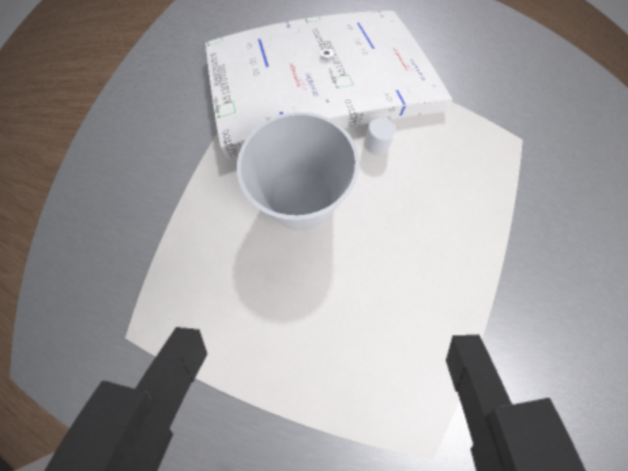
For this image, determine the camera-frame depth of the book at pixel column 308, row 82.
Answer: 29.4cm
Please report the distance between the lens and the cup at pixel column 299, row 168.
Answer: 28.4cm
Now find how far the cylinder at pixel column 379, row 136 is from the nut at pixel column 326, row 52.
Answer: 12.8cm
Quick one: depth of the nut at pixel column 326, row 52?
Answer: 30.1cm
